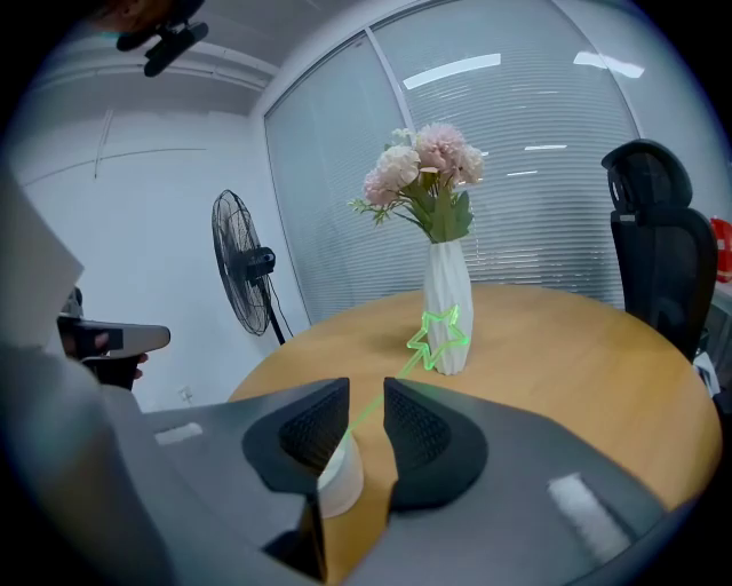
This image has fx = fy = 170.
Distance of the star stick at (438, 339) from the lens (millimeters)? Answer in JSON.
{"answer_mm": 239}

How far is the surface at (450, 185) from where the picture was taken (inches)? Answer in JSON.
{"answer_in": 6.5}

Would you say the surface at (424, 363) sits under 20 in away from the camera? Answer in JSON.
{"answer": true}

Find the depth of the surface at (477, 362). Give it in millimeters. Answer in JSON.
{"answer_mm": 263}

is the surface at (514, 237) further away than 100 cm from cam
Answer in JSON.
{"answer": false}

